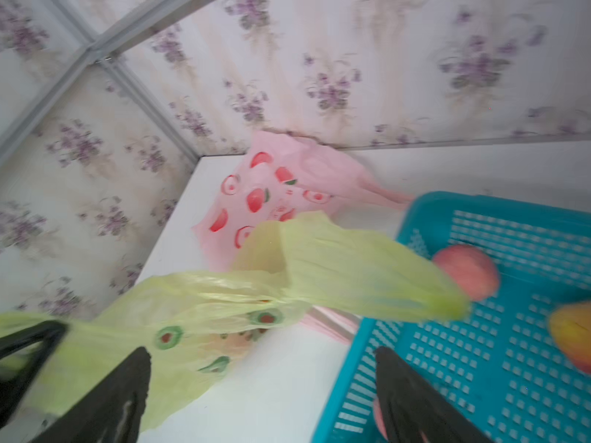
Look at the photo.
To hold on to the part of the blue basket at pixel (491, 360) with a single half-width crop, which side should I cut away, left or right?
left
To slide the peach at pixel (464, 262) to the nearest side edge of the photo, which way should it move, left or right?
right
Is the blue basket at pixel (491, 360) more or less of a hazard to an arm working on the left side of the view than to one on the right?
less
